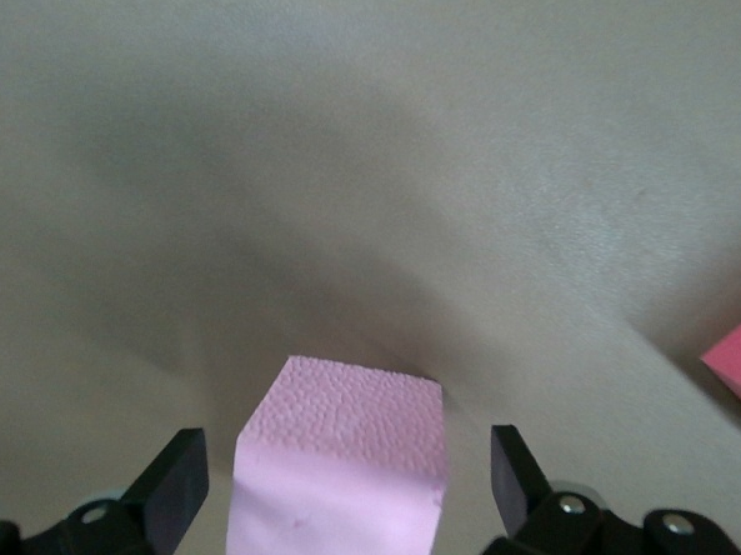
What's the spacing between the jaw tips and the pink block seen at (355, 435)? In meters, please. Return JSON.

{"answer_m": 0.026}

